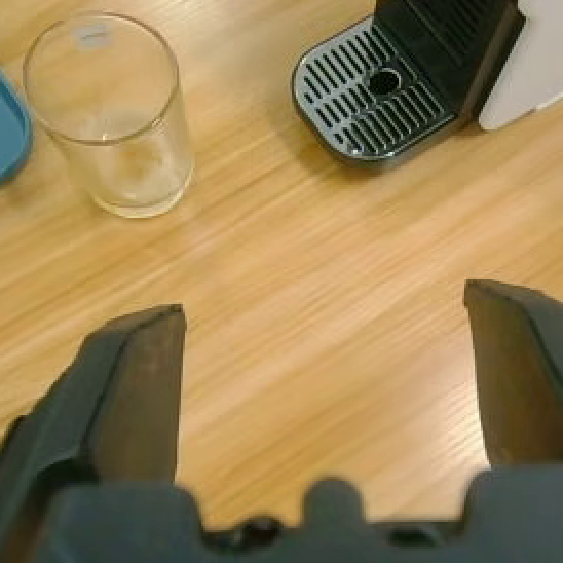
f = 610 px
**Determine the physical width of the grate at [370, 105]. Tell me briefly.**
The span of the grate at [370, 105] from edge to edge is 0.069 m.

